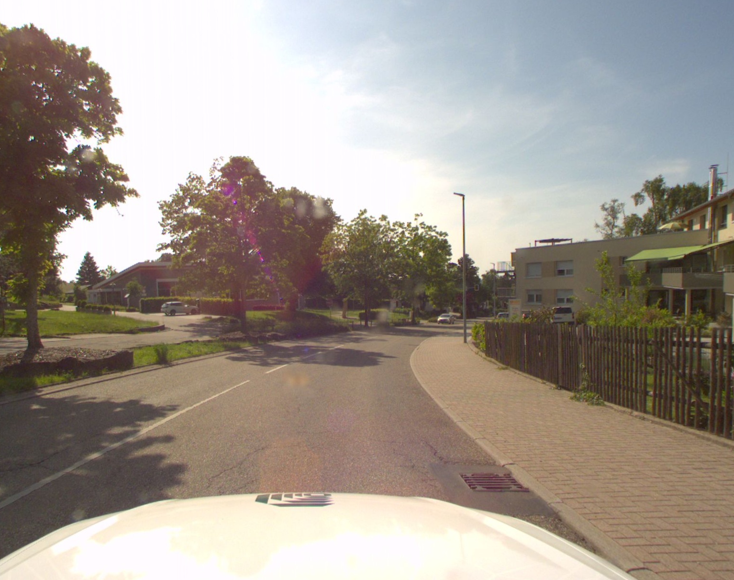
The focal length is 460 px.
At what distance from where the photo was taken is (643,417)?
7022 mm

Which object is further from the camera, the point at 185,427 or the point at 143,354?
the point at 143,354

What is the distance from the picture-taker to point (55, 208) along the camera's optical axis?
10.4 metres

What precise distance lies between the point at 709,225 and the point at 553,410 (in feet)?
139

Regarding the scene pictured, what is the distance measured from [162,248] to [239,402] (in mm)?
37562

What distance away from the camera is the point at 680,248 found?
42902 mm

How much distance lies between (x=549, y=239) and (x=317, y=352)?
53.0 m

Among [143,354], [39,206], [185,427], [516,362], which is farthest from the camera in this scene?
[143,354]

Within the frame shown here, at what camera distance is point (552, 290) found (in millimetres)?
53275

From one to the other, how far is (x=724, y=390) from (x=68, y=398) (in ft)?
33.0

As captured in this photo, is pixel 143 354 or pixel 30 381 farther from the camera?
pixel 143 354

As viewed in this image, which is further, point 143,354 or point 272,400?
point 143,354

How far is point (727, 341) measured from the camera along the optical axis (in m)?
5.81

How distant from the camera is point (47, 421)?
6243 mm

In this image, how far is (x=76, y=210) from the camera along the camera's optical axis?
1087 centimetres

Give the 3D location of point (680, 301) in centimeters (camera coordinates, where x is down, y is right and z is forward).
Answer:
(113, 2531, 4388)

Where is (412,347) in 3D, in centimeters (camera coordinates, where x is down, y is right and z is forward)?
(287, 201, 2378)

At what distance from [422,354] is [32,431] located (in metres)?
15.0

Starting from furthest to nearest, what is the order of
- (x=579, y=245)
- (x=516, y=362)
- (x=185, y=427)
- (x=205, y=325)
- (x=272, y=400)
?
(x=579, y=245)
(x=205, y=325)
(x=516, y=362)
(x=272, y=400)
(x=185, y=427)

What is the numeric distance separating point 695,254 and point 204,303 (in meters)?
47.7

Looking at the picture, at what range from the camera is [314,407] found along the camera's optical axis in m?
7.92

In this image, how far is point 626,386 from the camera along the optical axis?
7616 mm

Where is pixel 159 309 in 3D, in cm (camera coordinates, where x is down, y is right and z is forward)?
(257, -2813, 5833)
